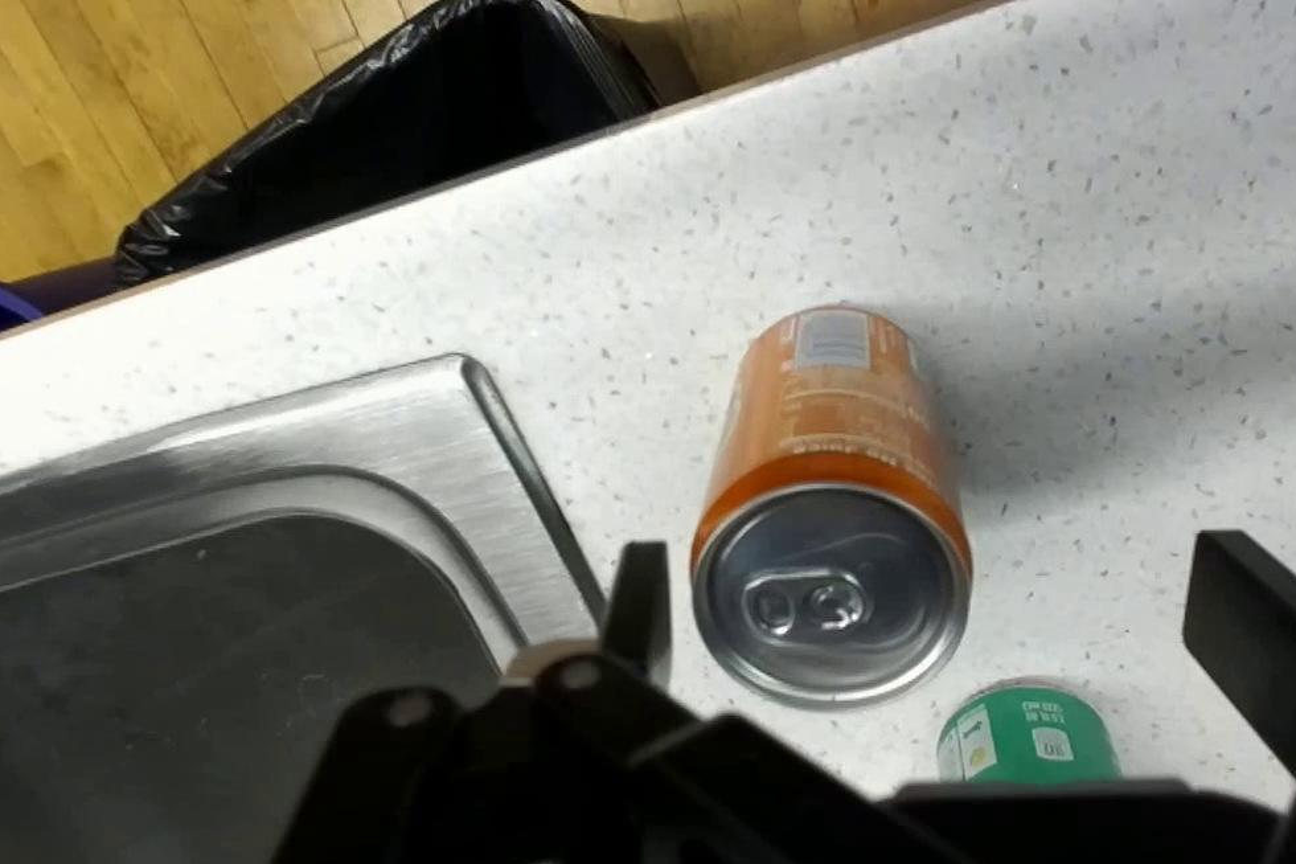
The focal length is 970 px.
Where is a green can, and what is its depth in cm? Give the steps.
Position in the image: (1024, 736)
Opposite edges: (942, 731), (1106, 731)
Size in the image = 1106 - 942 = 164 px
Actual size: about 5.0 cm
Depth = focal length * actual size / size in the image = 970 * 5.0 / 164 = 29.6 cm
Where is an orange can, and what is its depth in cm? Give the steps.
Position in the image: (829, 540)
Opposite edges: (696, 531), (953, 484)
Size in the image = sqrt((953 - 696)^2 + (531 - 484)^2) = 261 px
Actual size: about 5.2 cm
Depth = focal length * actual size / size in the image = 970 * 5.2 / 261 = 19.3 cm
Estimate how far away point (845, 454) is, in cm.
18.5
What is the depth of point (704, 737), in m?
0.09
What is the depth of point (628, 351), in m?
0.28
